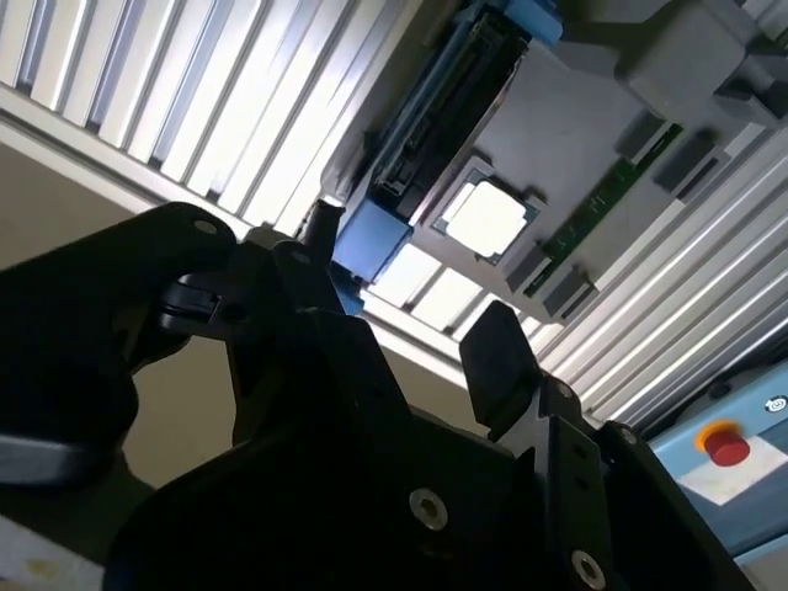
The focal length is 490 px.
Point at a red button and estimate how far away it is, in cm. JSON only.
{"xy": [729, 450], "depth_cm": 37.9}
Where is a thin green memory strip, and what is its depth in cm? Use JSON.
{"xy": [624, 172], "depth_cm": 29.8}
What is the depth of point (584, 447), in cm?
9.1
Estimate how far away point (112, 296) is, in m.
0.073
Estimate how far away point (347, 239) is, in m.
0.170
